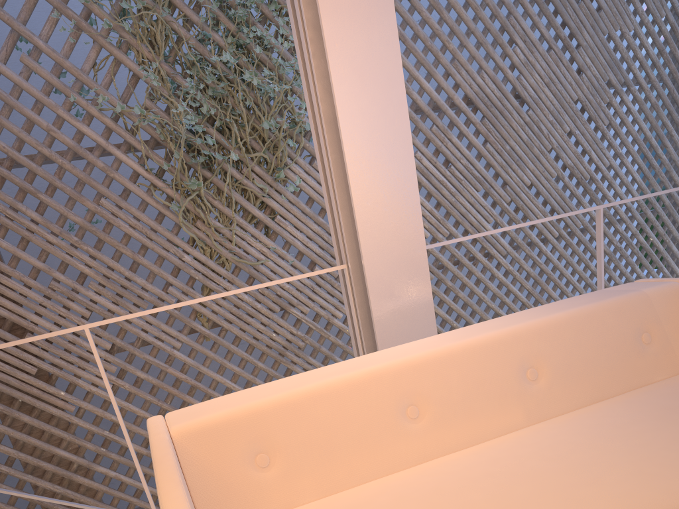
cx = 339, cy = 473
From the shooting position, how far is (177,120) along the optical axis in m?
2.41

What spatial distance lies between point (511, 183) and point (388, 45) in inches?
93.9

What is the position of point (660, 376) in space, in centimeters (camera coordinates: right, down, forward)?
(56, -17, 96)

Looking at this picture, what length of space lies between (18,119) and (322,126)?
3.10m

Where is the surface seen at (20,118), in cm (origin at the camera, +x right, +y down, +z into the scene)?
(-187, -208, 320)

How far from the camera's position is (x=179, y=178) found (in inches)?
91.2

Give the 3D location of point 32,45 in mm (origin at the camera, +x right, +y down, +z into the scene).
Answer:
(-1759, -2454, 3123)

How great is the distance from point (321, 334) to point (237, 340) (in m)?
0.43

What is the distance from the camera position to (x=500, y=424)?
87 cm

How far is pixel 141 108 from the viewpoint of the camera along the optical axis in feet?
7.21

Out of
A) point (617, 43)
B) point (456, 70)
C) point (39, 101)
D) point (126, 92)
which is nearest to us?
point (39, 101)

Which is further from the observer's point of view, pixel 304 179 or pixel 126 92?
pixel 304 179

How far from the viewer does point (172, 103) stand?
224cm

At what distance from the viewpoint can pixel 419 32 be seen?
263cm

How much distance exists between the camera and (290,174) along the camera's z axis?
99.7 inches

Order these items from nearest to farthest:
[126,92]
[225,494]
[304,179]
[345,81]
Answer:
[225,494] < [345,81] < [126,92] < [304,179]

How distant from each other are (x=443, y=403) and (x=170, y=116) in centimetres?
212

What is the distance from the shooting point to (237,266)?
259 centimetres

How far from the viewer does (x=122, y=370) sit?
249 cm

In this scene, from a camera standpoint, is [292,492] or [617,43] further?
[617,43]

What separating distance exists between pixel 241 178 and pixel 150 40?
590 mm

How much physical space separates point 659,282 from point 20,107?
2.29 m

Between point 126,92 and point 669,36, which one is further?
point 669,36
